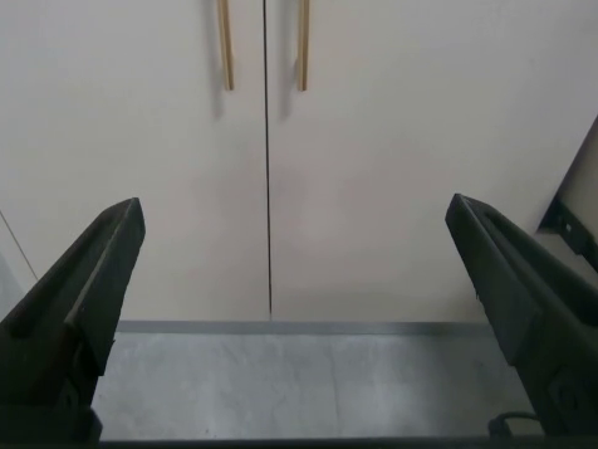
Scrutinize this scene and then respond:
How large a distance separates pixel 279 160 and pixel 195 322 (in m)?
0.434

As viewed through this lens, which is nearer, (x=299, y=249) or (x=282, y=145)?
(x=282, y=145)

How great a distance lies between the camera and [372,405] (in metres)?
0.742

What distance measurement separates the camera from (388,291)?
27.94 inches

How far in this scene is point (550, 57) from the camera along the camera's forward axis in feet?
1.551

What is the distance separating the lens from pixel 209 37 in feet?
1.401

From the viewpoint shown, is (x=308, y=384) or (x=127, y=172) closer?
(x=127, y=172)

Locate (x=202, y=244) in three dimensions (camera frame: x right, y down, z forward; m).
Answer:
(-0.150, 0.031, 0.612)

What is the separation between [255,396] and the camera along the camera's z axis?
0.738 meters

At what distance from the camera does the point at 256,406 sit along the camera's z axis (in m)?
0.724

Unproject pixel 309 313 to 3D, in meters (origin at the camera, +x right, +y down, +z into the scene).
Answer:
(0.016, 0.162, 0.738)

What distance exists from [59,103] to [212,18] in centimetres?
21.2

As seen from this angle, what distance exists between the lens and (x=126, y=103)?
18.31 inches

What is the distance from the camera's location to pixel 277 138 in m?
0.511

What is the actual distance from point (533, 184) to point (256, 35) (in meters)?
0.425

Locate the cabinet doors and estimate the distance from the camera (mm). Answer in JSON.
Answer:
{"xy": [275, 149], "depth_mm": 519}

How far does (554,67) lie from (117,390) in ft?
2.735

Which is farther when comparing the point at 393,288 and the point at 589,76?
the point at 393,288
